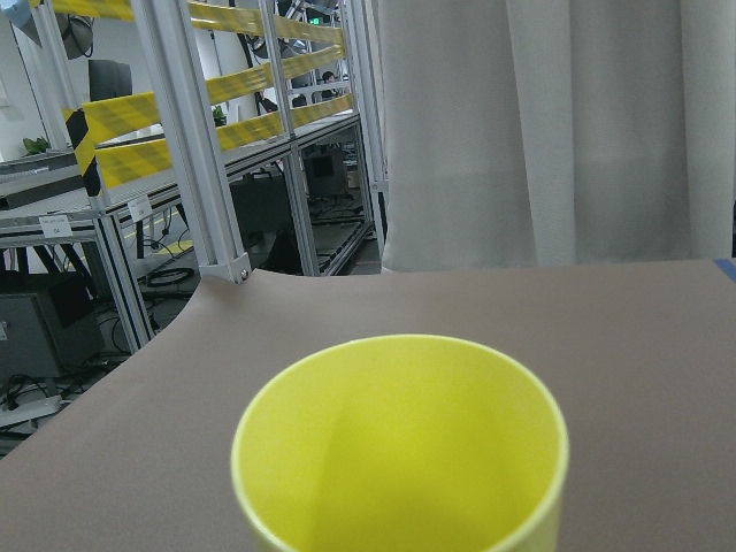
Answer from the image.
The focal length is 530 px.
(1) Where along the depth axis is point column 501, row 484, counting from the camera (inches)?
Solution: 5.6 inches.
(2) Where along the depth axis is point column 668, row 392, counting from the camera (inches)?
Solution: 10.2 inches.
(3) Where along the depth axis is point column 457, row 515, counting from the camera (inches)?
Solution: 6.3 inches.
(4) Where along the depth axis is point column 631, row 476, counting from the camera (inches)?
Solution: 8.4 inches.
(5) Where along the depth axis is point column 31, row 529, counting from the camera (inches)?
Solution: 9.2 inches.
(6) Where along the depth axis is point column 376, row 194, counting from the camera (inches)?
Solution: 41.0 inches.
